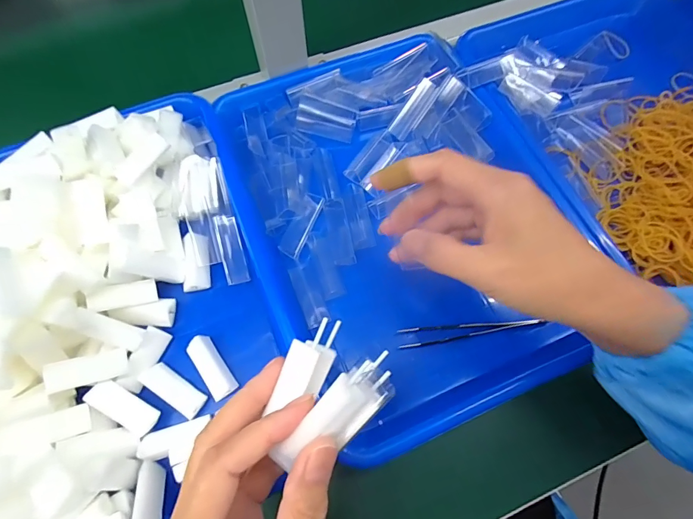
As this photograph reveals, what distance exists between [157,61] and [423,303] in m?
1.238

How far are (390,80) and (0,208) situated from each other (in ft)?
1.082

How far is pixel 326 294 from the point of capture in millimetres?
299

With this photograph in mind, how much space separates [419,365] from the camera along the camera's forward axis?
0.284 metres

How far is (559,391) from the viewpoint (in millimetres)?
306

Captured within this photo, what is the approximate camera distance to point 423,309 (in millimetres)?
295

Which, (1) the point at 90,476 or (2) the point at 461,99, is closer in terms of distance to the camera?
(1) the point at 90,476

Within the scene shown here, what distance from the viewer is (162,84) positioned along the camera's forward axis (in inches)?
48.55

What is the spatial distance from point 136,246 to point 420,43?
0.310 meters

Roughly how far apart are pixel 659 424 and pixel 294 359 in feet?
0.679

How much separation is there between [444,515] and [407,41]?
426mm

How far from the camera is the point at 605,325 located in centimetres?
19.7

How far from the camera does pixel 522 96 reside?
365 millimetres

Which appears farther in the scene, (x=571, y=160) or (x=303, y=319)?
(x=571, y=160)

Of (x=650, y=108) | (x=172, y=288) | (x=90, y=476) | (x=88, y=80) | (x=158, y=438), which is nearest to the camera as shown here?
(x=90, y=476)

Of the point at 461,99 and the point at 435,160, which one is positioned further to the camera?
the point at 461,99

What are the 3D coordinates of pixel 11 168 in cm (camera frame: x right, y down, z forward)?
(-26.0, -7.1, 29.8)

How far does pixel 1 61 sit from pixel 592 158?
3.944 ft

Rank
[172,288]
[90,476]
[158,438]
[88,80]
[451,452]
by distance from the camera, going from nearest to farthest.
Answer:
1. [90,476]
2. [158,438]
3. [172,288]
4. [451,452]
5. [88,80]

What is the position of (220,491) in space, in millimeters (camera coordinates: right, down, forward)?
(-53, 98, 162)

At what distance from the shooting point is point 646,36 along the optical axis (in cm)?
42.8

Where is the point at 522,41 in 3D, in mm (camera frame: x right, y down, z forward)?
(186, -230, 405)

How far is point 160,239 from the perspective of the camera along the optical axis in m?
0.292
